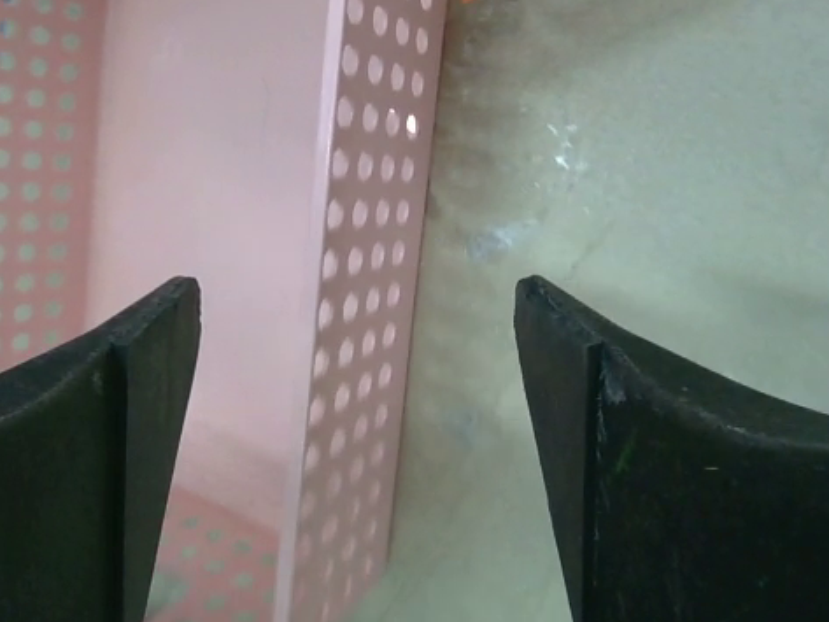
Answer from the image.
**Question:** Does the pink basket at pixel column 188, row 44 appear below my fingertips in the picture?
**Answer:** no

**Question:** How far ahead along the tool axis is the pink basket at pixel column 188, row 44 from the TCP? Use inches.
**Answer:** 7.4

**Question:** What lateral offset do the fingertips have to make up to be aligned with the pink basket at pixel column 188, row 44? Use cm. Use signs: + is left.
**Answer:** +8.1

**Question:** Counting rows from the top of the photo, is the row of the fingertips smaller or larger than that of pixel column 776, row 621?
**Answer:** smaller

